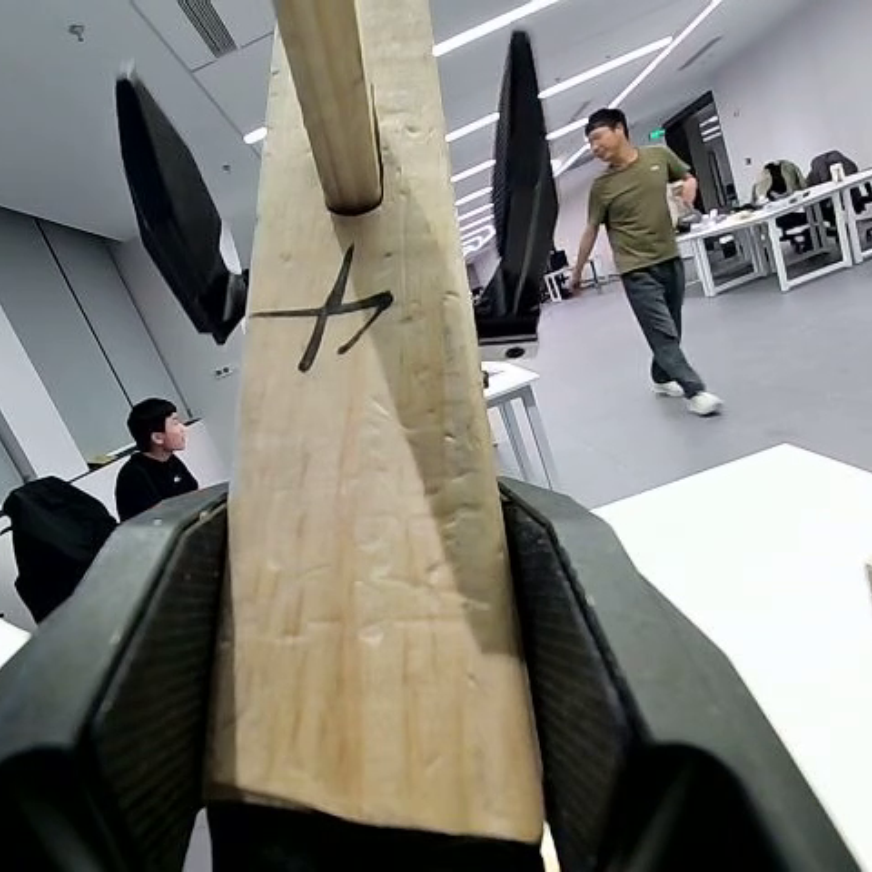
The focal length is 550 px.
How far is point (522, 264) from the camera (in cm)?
13.7
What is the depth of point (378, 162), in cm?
10.1
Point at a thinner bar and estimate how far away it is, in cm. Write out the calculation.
Location: (327, 91)
Endpoints: (302, 110), (371, 96)
Apparent size = √((371 - 302)² + (110 - 96)²) = 70 px
Physical size ≈ 1.1 cm
Distance from the camera = focal length · physical size / apparent size = 550 · 1.1 / 70 = 8.6 cm
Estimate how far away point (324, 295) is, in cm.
9.8
